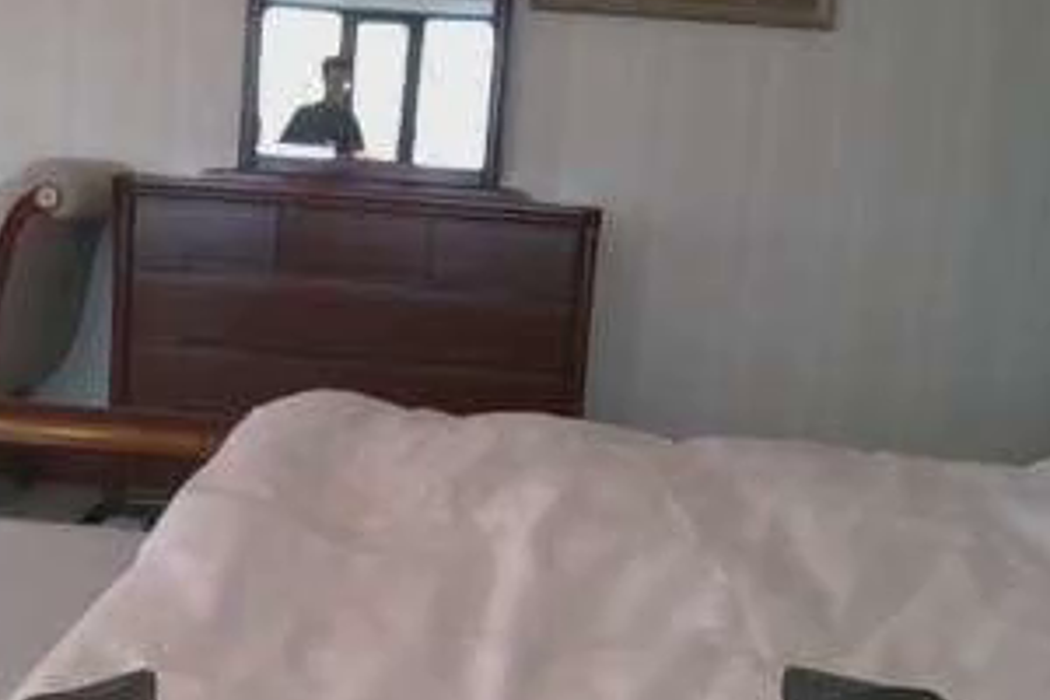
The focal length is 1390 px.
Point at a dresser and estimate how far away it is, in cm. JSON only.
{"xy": [264, 292], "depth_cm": 331.4}
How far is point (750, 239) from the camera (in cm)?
374.1
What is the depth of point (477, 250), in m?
3.28
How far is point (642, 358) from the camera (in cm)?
379.8
